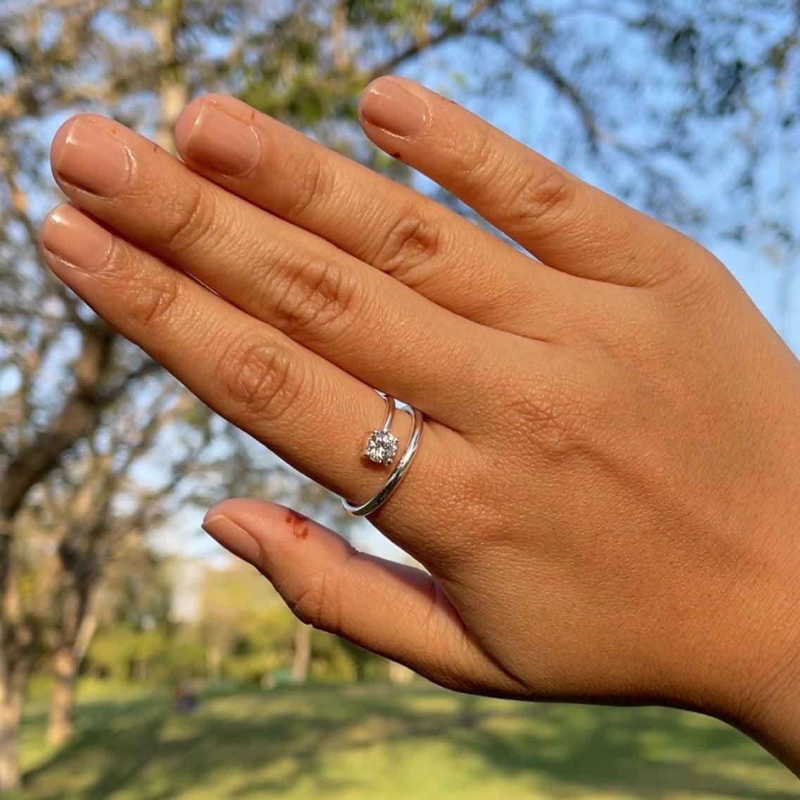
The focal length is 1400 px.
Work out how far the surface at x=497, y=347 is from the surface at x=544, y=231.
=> about 0.023 m
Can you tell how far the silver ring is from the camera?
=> about 0.225 m
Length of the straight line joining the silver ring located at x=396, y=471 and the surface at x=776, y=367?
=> about 0.071 m
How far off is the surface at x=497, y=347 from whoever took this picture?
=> about 0.227 m
